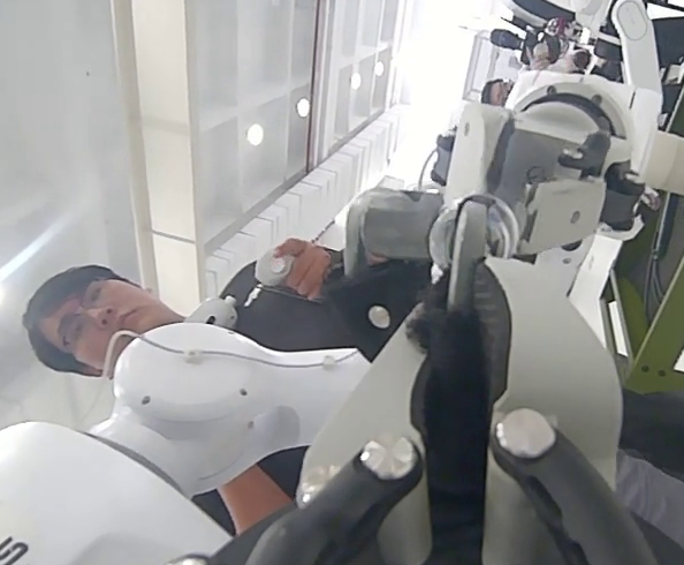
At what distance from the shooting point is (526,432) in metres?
0.086

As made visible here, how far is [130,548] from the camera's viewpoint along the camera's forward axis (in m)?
0.314

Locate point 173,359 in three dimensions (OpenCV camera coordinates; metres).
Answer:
(-0.134, 0.063, 0.473)

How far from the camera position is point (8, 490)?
1.051 feet

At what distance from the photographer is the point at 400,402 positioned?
0.341 ft

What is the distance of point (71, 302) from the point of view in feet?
3.207

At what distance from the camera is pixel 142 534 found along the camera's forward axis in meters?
0.323

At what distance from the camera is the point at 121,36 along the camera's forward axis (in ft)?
14.458

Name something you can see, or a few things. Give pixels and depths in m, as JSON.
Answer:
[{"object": "black sleeve", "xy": [456, 393], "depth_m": 0.118}]

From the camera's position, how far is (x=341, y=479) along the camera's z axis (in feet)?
0.288
